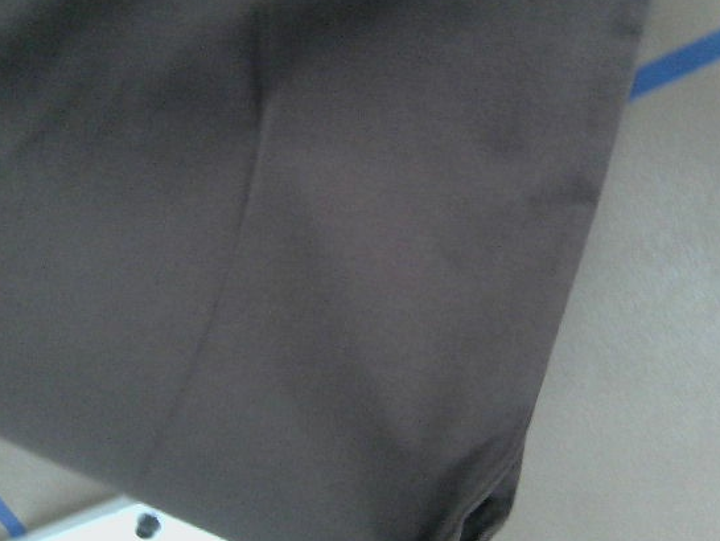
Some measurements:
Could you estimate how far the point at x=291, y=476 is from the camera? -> Its depth is about 23.5 centimeters.
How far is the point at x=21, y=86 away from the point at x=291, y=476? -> Roughly 17.3 centimeters.
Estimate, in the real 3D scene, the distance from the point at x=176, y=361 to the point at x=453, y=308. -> ~10.8 centimeters
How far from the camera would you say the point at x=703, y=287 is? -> 22.8 centimeters.
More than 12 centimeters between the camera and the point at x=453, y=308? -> Yes
